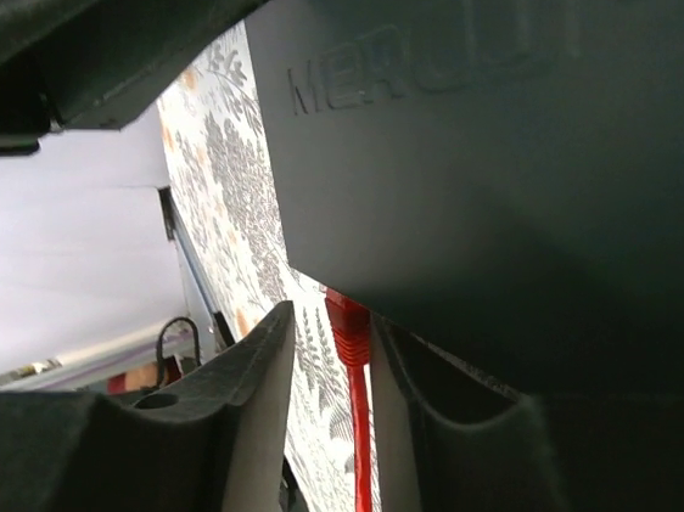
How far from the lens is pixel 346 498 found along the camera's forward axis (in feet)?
0.854

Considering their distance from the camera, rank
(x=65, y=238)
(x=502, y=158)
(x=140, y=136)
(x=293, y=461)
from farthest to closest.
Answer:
(x=65, y=238) → (x=140, y=136) → (x=293, y=461) → (x=502, y=158)

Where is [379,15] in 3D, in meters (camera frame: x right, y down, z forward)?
(0.006, -0.038, 0.076)

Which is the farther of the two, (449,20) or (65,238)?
(65,238)

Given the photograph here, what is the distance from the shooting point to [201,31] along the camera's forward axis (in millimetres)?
104

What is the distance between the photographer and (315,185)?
0.379 ft

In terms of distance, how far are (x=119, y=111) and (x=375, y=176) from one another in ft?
0.267

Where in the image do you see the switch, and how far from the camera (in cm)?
(493, 135), 6.0 cm

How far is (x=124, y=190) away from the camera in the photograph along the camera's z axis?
0.583m

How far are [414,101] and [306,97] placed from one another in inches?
1.59

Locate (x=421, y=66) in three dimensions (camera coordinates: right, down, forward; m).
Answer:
(0.011, -0.027, 0.068)

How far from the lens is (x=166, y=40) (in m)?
0.106

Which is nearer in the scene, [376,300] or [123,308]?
[376,300]

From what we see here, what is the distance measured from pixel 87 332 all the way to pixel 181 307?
0.143 m

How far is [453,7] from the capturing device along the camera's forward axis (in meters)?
0.060

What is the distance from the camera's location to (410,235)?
8.4 centimetres

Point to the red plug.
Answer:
[346,321]

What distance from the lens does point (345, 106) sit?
92 mm
